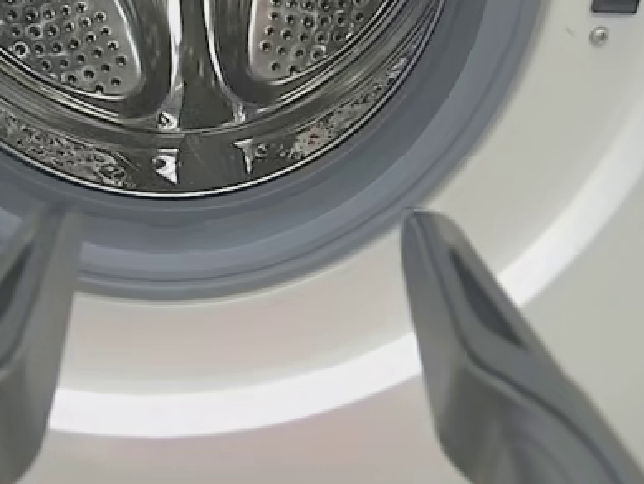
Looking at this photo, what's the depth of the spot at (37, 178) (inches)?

about 15.3in

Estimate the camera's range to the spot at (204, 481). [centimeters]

about 45.5cm

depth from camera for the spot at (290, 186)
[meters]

about 0.400m

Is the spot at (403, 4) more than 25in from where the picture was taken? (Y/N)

N

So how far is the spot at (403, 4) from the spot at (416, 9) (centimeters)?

about 0.8cm

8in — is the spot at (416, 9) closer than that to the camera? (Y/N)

N

